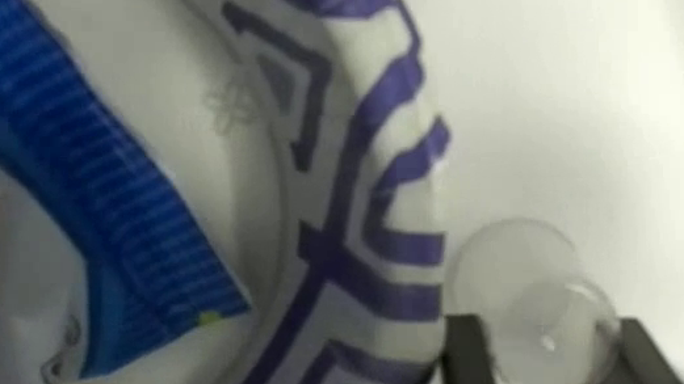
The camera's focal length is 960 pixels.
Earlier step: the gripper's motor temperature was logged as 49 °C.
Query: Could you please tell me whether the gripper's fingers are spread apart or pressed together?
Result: The gripper's fingers are spread apart.
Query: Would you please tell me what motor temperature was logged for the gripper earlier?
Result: 49 °C
Query: Compare the depth of the point at pixel (381, 193) and the surface at (268, 315). Which is farther?
Result: The surface at (268, 315).
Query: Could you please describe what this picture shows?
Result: A blurry close-up shows a white item with a purple geometric pattern, a ridged blue object at the left, and a clear, rounded object near dark gripper fingers on a pale surface.
